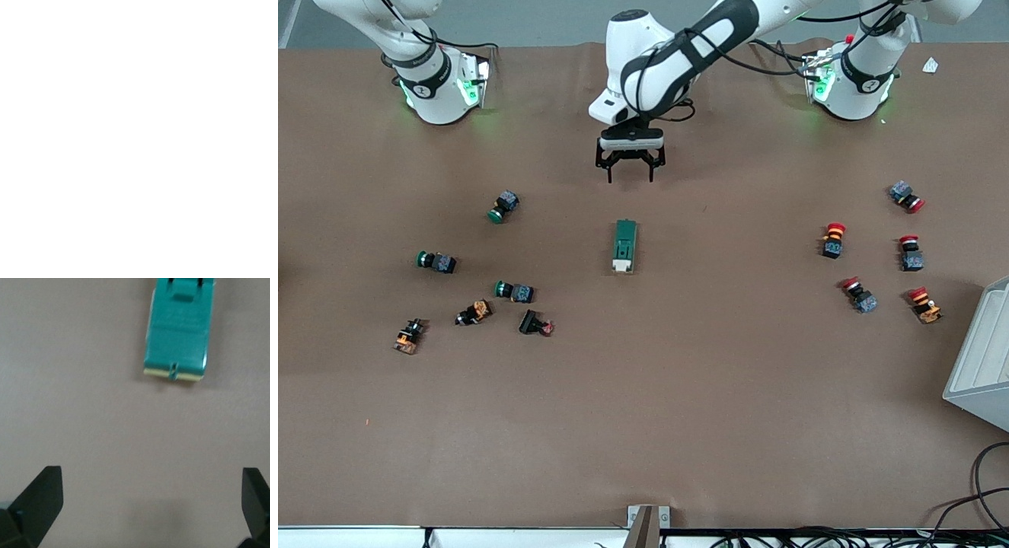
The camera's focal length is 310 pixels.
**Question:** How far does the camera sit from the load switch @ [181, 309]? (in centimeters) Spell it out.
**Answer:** Twenty-two centimetres.

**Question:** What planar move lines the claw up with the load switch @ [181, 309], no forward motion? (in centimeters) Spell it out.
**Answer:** Two centimetres right, ten centimetres up.

